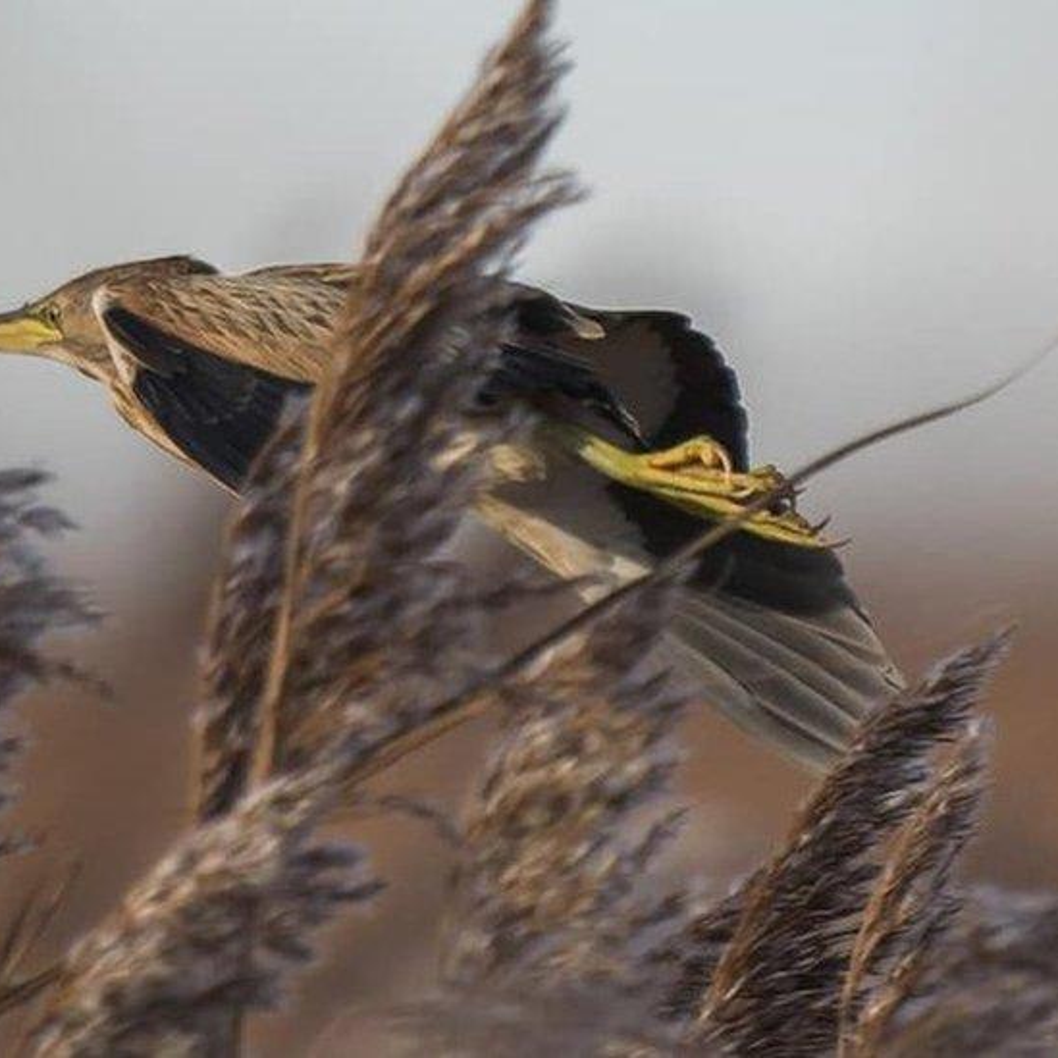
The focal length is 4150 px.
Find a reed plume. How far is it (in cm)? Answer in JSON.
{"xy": [831, 873], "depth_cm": 126.8}
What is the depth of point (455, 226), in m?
1.20
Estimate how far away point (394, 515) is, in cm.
118.7
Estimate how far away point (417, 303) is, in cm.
119.5
